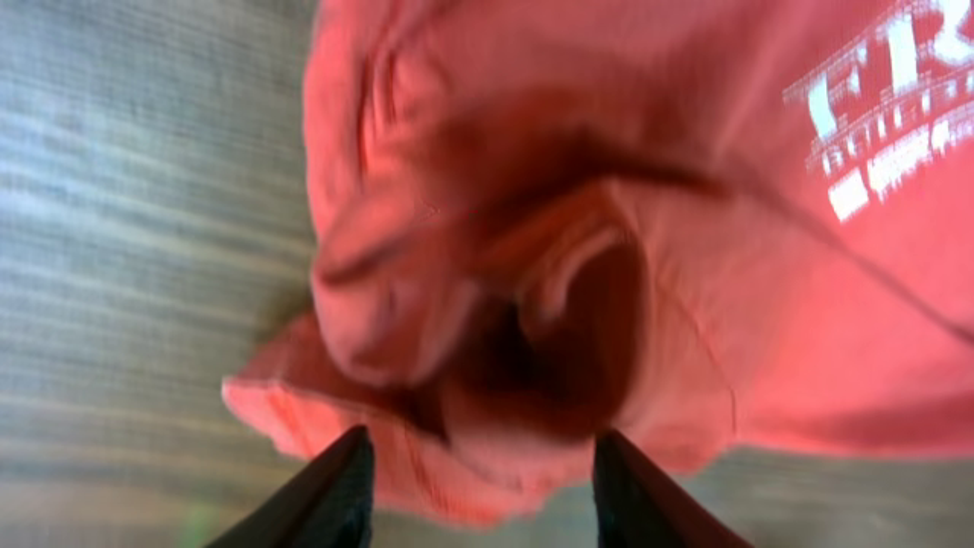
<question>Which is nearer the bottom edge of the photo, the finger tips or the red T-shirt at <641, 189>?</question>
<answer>the finger tips</answer>
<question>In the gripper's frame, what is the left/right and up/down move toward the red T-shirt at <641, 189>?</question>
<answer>3.9 cm right, then 3.8 cm up</answer>
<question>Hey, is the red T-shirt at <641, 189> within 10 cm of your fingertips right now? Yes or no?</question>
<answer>yes</answer>
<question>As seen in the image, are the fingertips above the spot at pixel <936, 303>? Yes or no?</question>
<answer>no</answer>
